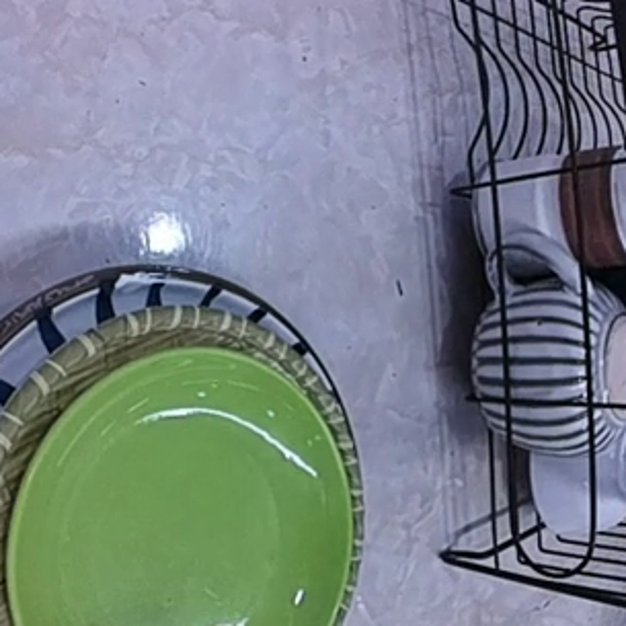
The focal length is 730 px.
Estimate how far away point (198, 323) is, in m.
0.258
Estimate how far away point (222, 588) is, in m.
0.275
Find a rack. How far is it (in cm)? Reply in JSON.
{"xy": [624, 72], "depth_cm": 29.2}
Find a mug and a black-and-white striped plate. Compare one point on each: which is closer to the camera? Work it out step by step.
Mug: pixel (565, 386), depth: about 35.9 cm
Black-and-white striped plate: pixel (72, 308), depth: about 23.6 cm
Depths: 23.6 < 35.9
Closer to the camera: black-and-white striped plate
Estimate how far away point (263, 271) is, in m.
0.334
